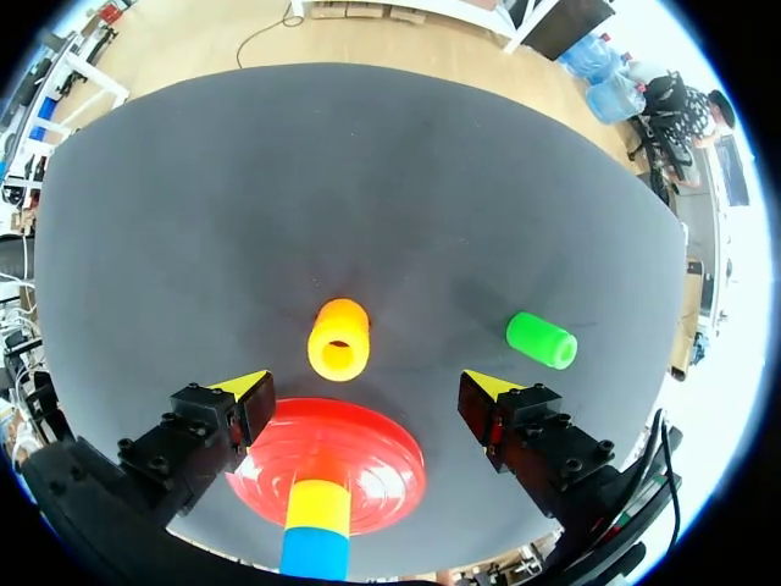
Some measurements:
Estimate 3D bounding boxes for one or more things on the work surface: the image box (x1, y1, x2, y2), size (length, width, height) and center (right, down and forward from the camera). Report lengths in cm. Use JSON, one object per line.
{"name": "yellow plastic cylinder", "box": [308, 299, 370, 382], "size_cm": [2.9, 2.6, 5.3], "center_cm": [-2.5, 2.0, 13.3]}
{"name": "green plastic cylinder", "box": [506, 313, 577, 370], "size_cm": [2.5, 2.4, 5.3], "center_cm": [9.8, 3.1, 15.1]}

